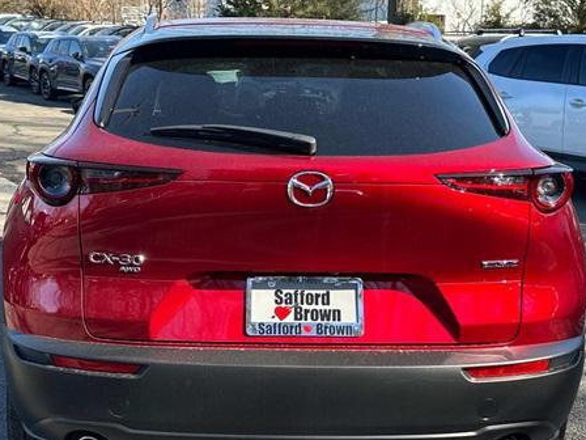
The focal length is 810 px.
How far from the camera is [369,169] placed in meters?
2.56

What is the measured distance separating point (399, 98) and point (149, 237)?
3.29 feet

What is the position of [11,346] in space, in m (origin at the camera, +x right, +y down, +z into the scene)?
(-0.95, 0.42, 2.71)

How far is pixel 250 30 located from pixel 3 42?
26.4 metres

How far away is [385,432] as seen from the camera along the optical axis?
2.59 meters

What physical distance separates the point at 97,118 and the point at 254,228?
0.70 m

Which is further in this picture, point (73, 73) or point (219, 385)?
point (73, 73)

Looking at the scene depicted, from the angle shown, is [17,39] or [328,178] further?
[17,39]

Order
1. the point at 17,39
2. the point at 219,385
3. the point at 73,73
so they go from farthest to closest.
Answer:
1. the point at 17,39
2. the point at 73,73
3. the point at 219,385

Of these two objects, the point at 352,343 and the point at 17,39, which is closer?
the point at 352,343

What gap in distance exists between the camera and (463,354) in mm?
2599

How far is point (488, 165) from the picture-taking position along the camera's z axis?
2.64 metres

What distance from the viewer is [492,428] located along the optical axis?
2.67 meters

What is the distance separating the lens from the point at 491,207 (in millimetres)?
2618

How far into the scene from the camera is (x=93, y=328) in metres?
2.57

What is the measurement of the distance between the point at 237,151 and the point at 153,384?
0.78 m

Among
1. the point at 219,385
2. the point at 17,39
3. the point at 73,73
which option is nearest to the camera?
the point at 219,385

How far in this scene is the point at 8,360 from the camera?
8.99 feet

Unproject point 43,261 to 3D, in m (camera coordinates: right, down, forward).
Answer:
(-0.81, 0.13, 2.63)

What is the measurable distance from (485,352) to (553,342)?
10.8 inches

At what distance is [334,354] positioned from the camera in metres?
2.56

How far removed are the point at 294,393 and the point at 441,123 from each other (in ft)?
3.40

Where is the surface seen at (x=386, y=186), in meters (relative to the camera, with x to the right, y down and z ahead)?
(0.29, -0.10, 2.55)
